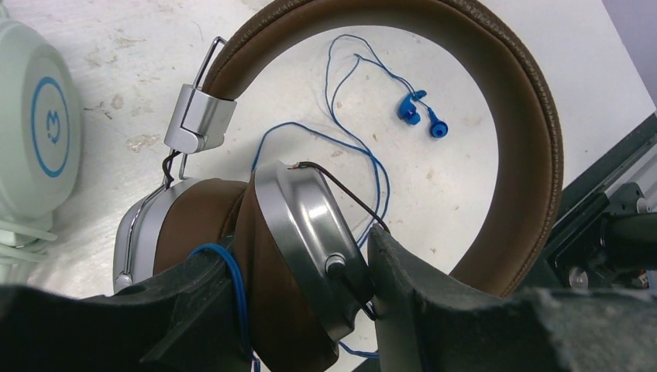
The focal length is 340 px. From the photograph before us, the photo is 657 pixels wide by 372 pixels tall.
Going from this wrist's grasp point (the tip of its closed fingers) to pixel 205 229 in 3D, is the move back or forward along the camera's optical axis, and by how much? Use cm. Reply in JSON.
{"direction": "back", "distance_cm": 2.7}

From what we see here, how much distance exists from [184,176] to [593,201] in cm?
45.1

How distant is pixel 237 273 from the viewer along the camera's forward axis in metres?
0.098

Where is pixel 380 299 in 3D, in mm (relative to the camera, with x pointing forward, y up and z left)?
(101, -33, -16)

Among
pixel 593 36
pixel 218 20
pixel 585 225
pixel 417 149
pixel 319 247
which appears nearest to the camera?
pixel 319 247

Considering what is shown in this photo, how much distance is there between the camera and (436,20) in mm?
120

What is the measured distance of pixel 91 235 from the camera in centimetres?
21.3

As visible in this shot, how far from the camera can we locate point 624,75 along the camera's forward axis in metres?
0.476

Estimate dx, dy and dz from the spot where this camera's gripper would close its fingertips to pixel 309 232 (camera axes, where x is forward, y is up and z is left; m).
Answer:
(-0.045, 0.004, 0.000)

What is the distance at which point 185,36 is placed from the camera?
10.12 inches

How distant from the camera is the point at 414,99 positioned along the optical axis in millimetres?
326

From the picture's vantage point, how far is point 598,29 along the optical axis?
18.55 inches

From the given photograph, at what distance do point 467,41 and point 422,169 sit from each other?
0.662 feet

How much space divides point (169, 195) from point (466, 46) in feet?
0.425

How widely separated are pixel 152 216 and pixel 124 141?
130 mm

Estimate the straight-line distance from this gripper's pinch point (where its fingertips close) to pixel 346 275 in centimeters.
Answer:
4.7

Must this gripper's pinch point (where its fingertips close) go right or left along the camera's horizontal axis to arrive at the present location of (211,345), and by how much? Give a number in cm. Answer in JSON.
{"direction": "left", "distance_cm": 2.2}

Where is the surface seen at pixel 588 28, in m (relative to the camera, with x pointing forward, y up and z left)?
(0.463, 0.226, -0.366)

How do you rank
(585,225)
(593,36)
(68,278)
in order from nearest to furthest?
(68,278) → (585,225) → (593,36)

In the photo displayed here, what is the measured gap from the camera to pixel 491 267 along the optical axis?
141 millimetres

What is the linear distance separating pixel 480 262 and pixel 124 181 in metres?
0.223

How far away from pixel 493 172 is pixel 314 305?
0.313 meters

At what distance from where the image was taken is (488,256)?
14.3 centimetres

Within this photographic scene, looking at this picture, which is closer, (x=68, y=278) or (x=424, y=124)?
(x=68, y=278)

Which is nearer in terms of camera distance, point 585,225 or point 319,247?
point 319,247

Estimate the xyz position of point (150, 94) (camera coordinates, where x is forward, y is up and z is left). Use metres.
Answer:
(0.241, 0.069, 0.127)

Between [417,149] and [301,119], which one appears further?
[417,149]
